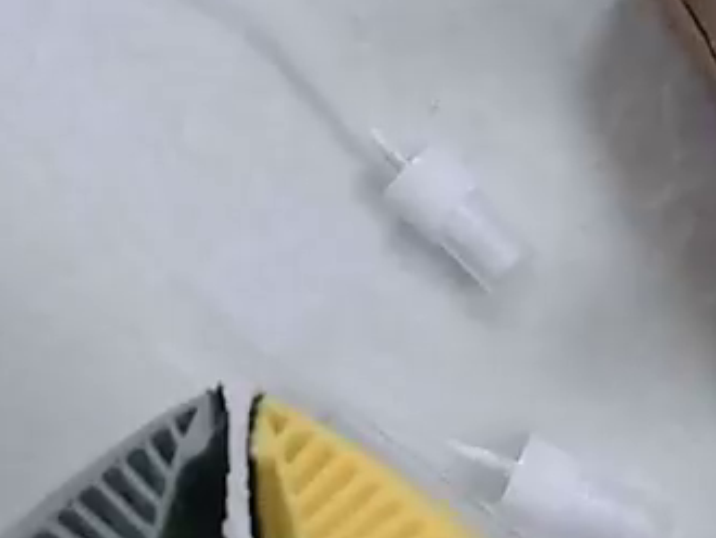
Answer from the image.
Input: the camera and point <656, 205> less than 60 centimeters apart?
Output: yep
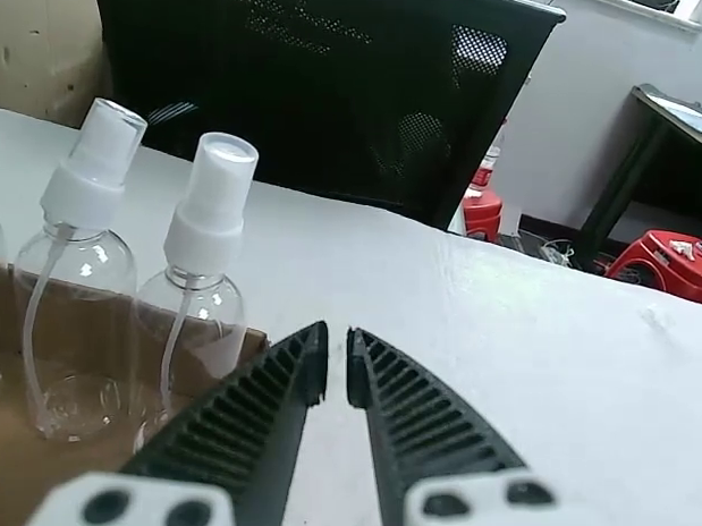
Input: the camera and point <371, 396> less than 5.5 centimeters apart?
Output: nope
